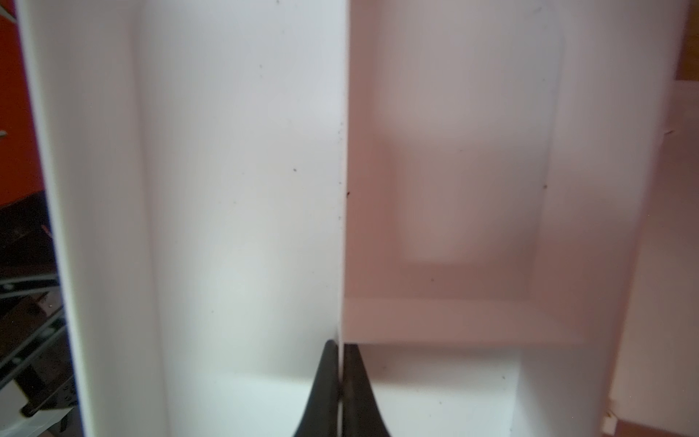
<question>The surface at 266,390 is how far from the surface at 497,68 in inches? A rough figure will do. Reply in plain English.</question>
<answer>Straight-line distance, the surface at 497,68 to the surface at 266,390: 6 inches.</answer>
<question>The surface at 285,160 is how far from the surface at 199,354 in inches? A rough figure will do. Reply in plain English.</question>
<answer>Straight-line distance, the surface at 199,354 to the surface at 285,160: 3 inches.</answer>
<question>The surface at 321,213 is how far from the surface at 505,301 in inches? A rough figure will do. Reply in plain English.</question>
<answer>Straight-line distance, the surface at 505,301 to the surface at 321,213: 4 inches.</answer>
<question>Are the camera and the surface at 266,390 less than 2 inches apart? Answer yes or no.</question>
<answer>No.</answer>
<question>Depth to the surface at 199,354, please. Measure in inches. A rough figure will do. Answer in a sentence.</question>
<answer>Seen from the camera, the surface at 199,354 lies at a depth of 4 inches.</answer>
<question>From where this photo was taken, how far away is the surface at 505,301 in inches? A rough figure will do. Answer in a sentence.</question>
<answer>The surface at 505,301 appears at a camera distance of 4 inches.</answer>
<question>The surface at 503,207 closer than 2 inches to the lens? Answer yes or no.</question>
<answer>No.</answer>
